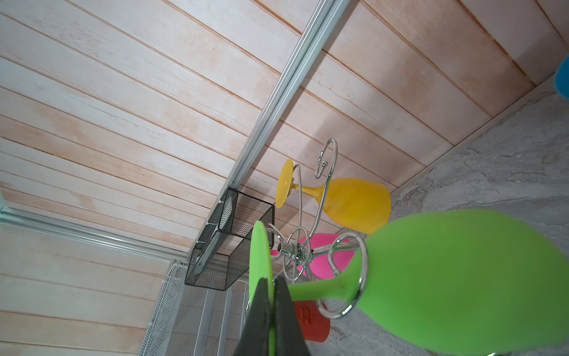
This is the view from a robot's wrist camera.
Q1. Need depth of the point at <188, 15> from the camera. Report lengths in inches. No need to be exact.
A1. 12 in

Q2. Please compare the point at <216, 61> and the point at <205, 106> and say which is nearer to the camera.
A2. the point at <216, 61>

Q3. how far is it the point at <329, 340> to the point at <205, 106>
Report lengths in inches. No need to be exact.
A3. 25 in

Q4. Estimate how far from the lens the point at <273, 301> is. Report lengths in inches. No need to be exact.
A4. 3 in

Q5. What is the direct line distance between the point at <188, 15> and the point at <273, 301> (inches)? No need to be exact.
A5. 15 in

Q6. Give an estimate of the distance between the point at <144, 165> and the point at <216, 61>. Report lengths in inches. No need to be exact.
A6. 13 in

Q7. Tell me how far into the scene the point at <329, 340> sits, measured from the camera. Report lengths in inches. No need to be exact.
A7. 21 in

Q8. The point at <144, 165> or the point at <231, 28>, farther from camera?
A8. the point at <144, 165>

